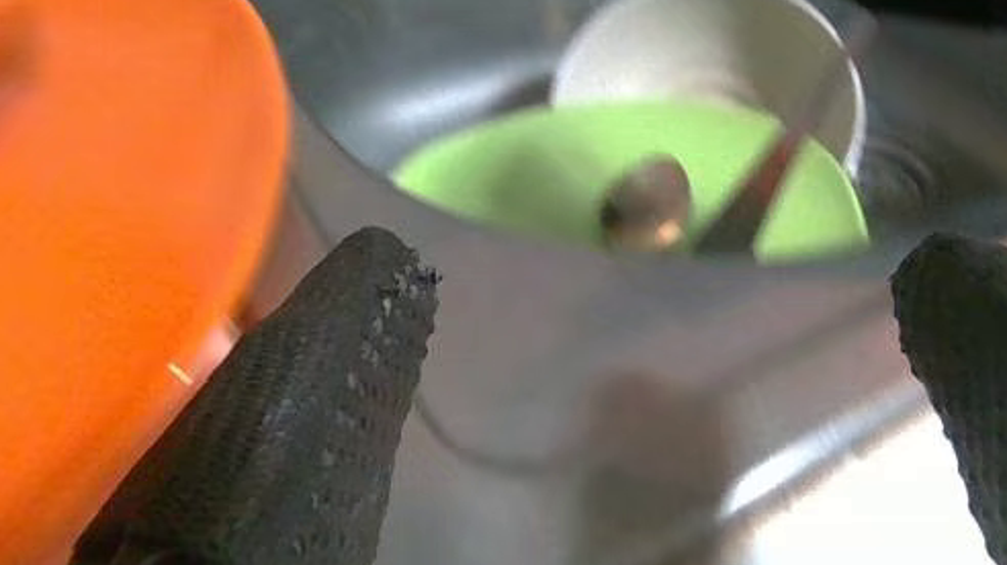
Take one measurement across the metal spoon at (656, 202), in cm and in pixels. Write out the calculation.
Physical size ≈ 4.3 cm
Endpoints: (602, 202), (690, 202)
Size in the image = 690 - 602 = 88 px
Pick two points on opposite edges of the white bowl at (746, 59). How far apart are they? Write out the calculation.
Physical size ≈ 15.1 cm
Endpoints: (586, 22), (861, 87)
Size in the image = sqrt((861 - 586)^2 + (87 - 22)^2) = 283 px
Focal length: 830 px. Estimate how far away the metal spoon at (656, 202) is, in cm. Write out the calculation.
Depth = focal length * physical size / size in the image = 830 * 4.3 / 88 = 40.6 cm
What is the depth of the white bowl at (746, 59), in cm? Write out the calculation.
Depth = focal length * physical size / size in the image = 830 * 15.1 / 283 = 44.3 cm
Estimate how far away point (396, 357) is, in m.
0.09
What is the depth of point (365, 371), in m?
0.08
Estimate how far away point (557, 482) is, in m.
0.13
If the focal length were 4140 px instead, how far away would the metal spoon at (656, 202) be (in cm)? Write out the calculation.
Depth = focal length * physical size / size in the image = 4140 * 4.3 / 88 = 202.3 cm
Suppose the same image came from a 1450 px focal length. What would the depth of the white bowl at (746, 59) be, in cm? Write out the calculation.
Depth = focal length * physical size / size in the image = 1450 * 15.1 / 283 = 77.4 cm
